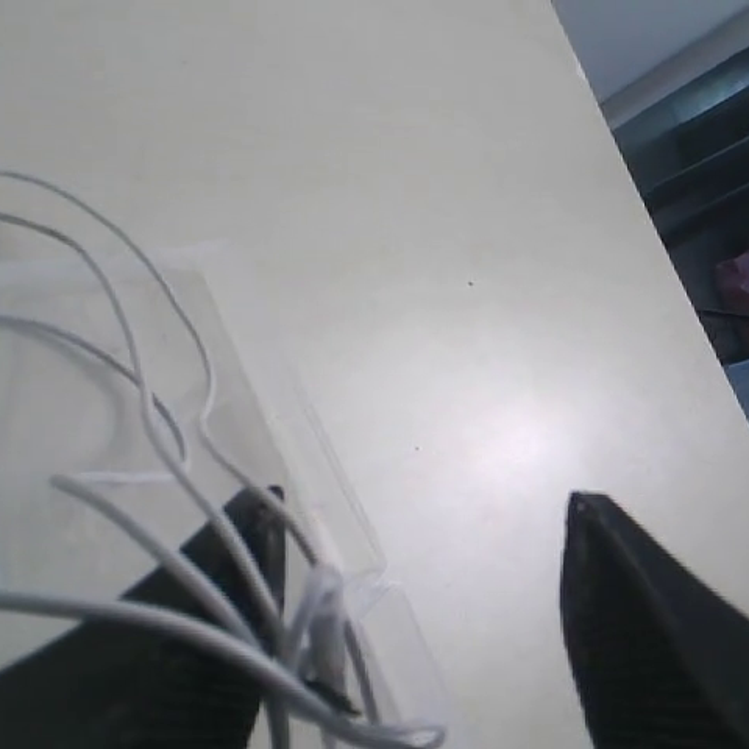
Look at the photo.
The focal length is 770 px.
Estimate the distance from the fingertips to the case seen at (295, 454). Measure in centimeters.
9.2 centimeters

